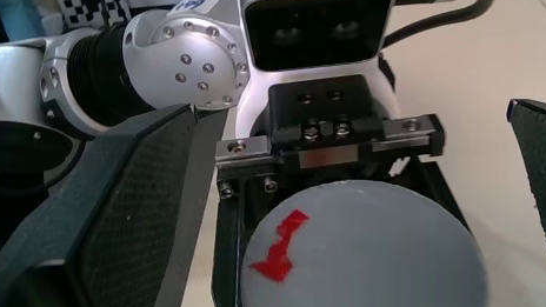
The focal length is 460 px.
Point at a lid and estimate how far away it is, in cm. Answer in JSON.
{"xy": [361, 274], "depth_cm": 8.5}
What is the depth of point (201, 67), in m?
0.228
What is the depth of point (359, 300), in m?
0.081
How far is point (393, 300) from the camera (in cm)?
8.1
